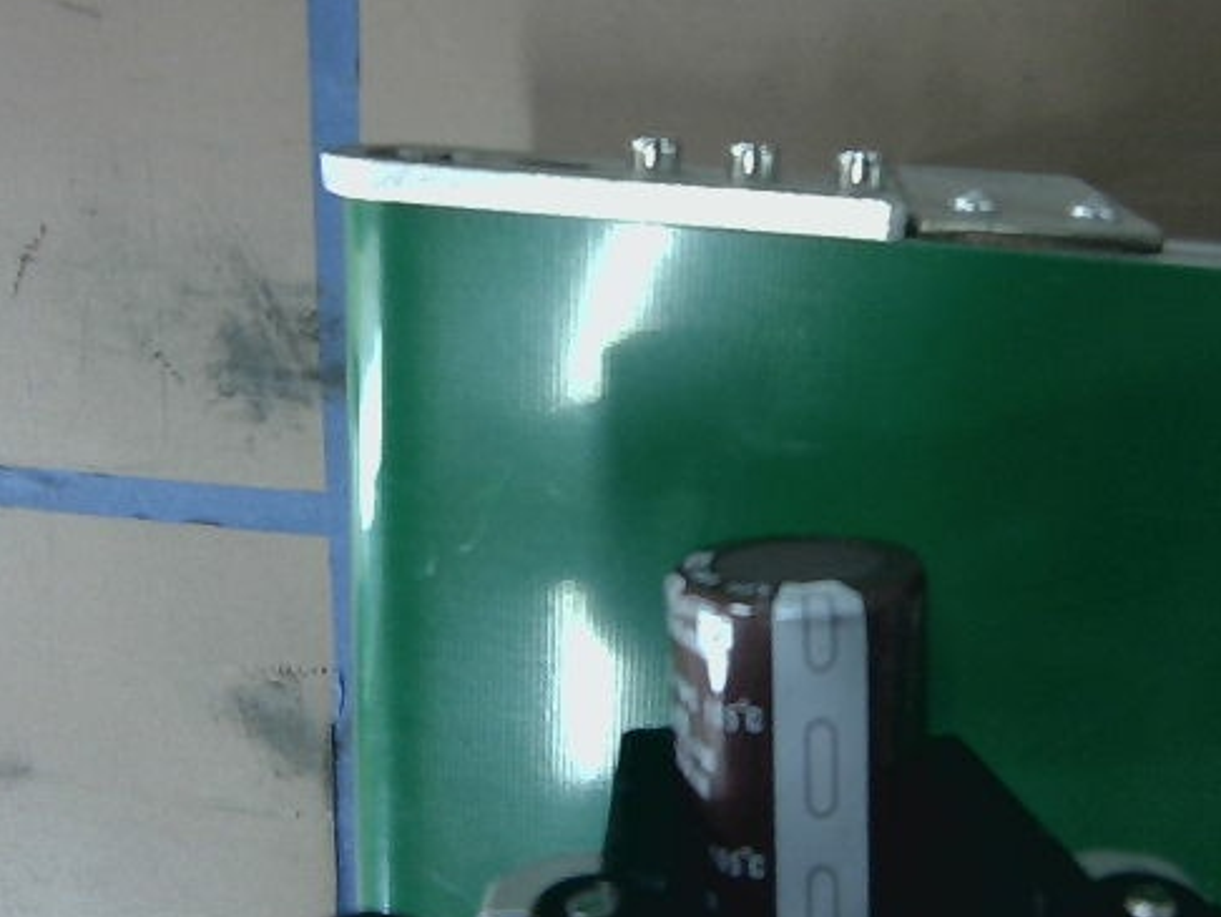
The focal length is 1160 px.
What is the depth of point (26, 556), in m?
0.265
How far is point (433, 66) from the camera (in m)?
0.225
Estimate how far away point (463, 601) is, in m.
0.176
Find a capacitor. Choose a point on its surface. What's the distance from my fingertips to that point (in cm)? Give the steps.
Where the fingertips would meet: at (797, 800), depth ≈ 16.0 cm
Capacitor: at (797, 631), depth ≈ 12.3 cm
Ahead = object depth − fingertip depth = 12.3 − 16.0 = -3.7 cm
Right of the fingertips ≈ -0.3 cm
Down from the fingertips ≈ -3.1 cm
Straight-line distance = √(ahead² + right² + down²) = √((-3.7)² + (-0.3)² + (-3.1)²) = 4.8 cm
